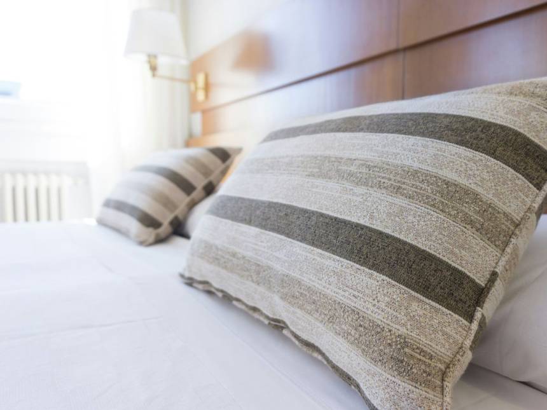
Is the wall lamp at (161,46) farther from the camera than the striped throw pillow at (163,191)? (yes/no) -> yes
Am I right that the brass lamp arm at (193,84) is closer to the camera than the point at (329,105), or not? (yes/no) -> no
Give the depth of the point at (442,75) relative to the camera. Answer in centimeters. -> Estimated at 122.8 cm.
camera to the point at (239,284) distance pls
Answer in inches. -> 36.4 in from the camera.
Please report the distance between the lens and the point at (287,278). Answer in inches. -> Somewhere near 33.5 in.
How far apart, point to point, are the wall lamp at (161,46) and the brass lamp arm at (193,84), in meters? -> I'd say 0.254 m.
